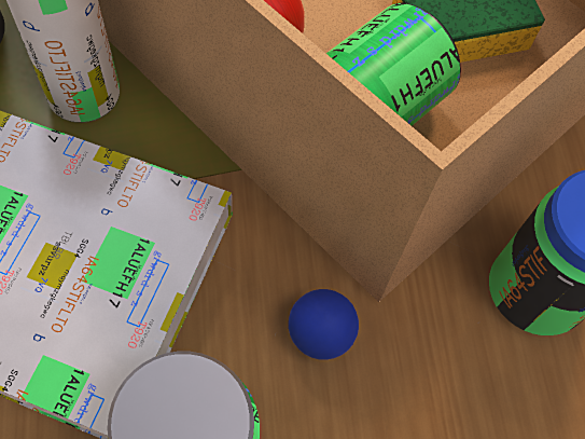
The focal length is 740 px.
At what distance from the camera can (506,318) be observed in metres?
0.479

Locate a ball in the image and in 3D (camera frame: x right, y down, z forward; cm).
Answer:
(323, 324), at (1.8, 6.1, 43.2)

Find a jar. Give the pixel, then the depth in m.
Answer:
[184, 433], 0.327 m

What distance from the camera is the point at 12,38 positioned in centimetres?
56.1

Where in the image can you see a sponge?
(478, 8)

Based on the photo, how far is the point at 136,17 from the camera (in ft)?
1.617

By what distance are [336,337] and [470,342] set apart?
0.320 ft

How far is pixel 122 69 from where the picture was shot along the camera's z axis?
55.4cm

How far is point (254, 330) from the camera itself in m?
0.471

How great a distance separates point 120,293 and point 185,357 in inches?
4.47

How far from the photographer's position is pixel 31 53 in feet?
1.533

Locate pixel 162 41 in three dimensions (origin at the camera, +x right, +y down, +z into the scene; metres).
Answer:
(-0.086, -0.117, 0.484)

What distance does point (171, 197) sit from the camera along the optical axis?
47.1cm

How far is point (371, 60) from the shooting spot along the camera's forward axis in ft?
1.551

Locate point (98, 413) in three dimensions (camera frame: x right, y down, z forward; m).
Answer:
(-0.109, 0.109, 0.408)
